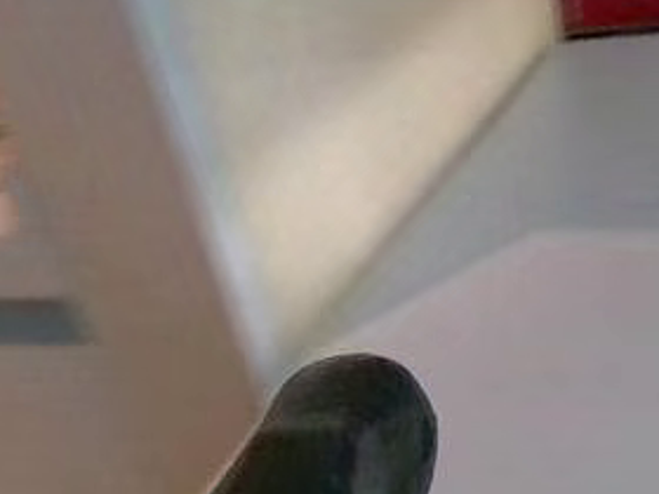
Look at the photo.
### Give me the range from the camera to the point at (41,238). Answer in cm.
In this image, the depth of the point at (41,238) is roughly 44.2 centimetres.

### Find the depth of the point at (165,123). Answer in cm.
The camera is separated from the point at (165,123) by 38.1 centimetres.

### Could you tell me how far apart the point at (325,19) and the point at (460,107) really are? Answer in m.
A string stretched from the point at (325,19) to the point at (460,107) would measure 0.180 metres.

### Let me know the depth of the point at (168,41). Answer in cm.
From where the picture was taken, the point at (168,41) is about 37.9 centimetres away.

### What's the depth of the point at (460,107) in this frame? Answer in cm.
The point at (460,107) has a depth from the camera of 63.7 centimetres.

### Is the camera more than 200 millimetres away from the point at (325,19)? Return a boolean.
true

